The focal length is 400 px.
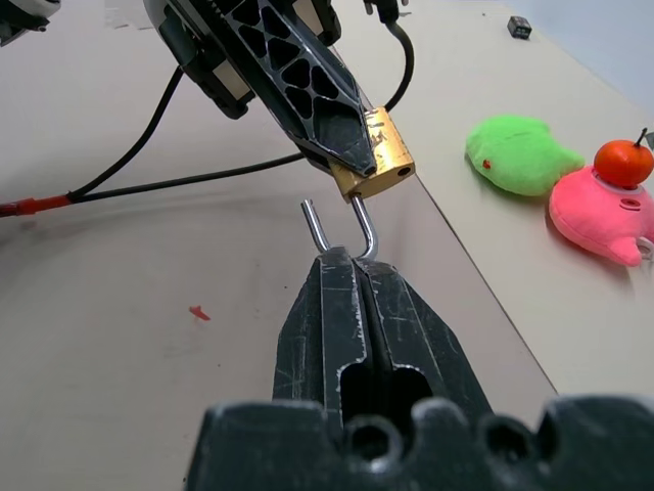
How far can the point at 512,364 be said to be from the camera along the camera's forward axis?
0.274 m

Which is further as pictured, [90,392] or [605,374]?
[605,374]

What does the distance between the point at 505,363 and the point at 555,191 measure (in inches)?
6.85

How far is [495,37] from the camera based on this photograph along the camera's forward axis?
650 millimetres

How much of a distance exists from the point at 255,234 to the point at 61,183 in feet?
0.511

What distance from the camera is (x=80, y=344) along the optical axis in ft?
0.774

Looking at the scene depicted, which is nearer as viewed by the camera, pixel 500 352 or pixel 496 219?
pixel 500 352

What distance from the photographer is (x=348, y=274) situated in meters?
0.079

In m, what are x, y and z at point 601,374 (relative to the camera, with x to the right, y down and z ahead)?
(0.189, 0.090, 0.278)

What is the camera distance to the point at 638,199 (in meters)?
0.337

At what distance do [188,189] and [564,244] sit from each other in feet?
1.056

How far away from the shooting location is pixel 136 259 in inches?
10.95

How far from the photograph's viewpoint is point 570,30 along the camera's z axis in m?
0.638

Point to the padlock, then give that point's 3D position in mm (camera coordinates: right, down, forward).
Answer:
(379, 154), at (16, -27, 122)

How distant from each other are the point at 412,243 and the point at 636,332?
178 mm

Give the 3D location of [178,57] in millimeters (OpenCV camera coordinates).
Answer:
(-54, -68, 147)

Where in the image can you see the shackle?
[342,231]

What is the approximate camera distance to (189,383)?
0.764 feet

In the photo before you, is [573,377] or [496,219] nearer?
[573,377]
